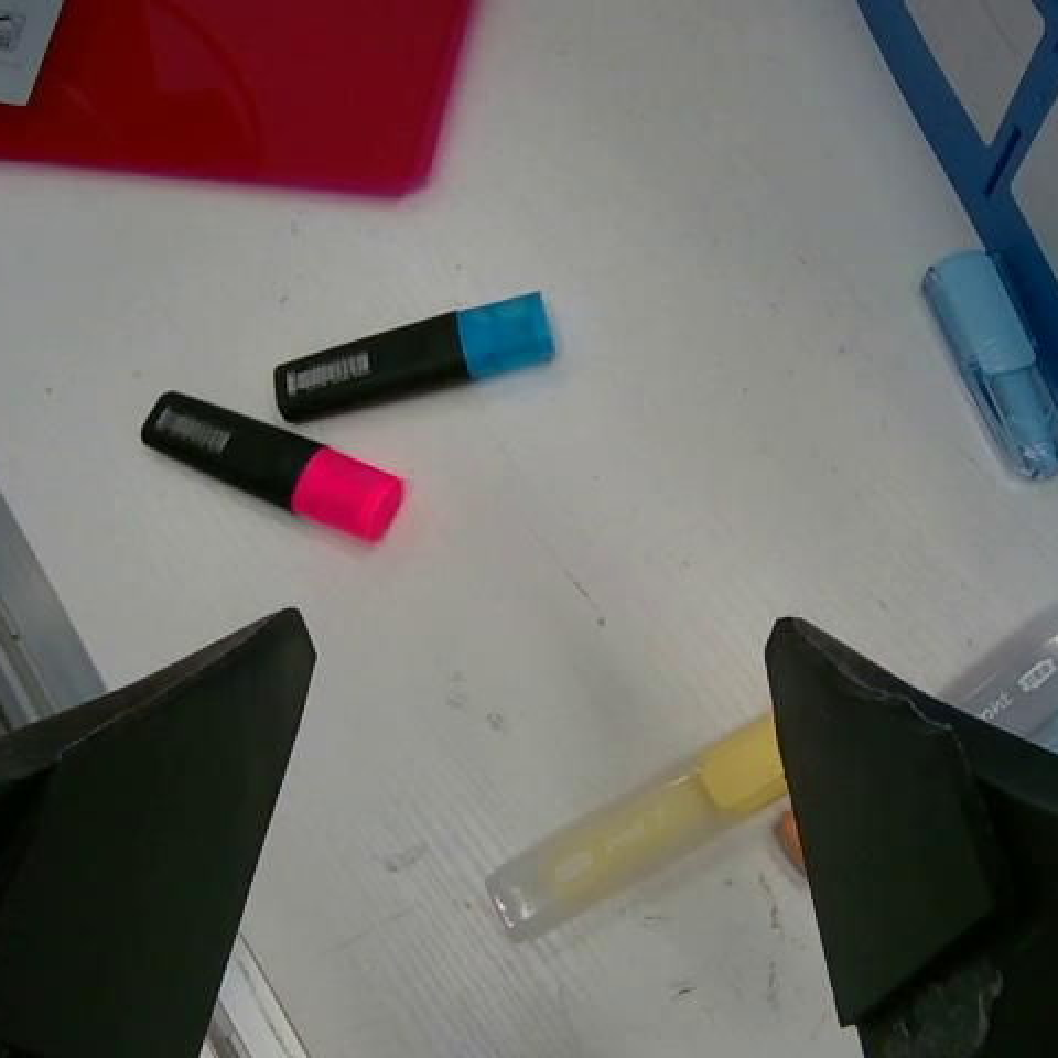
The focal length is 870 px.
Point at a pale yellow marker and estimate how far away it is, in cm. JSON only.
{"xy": [633, 836], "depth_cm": 25.9}
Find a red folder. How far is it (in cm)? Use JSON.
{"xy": [296, 93], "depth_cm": 37.0}
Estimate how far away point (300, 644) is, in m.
0.150
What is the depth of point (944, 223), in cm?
31.8
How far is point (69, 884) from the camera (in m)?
0.080
